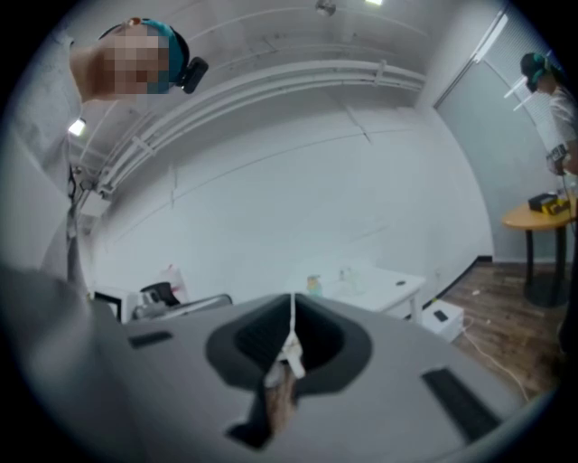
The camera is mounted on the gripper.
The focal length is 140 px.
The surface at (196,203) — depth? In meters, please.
Around 1.34 m.
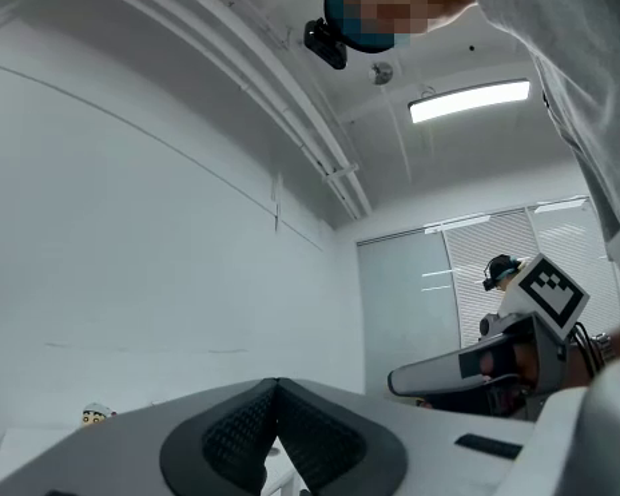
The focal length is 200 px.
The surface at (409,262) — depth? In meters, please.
Around 2.34 m.
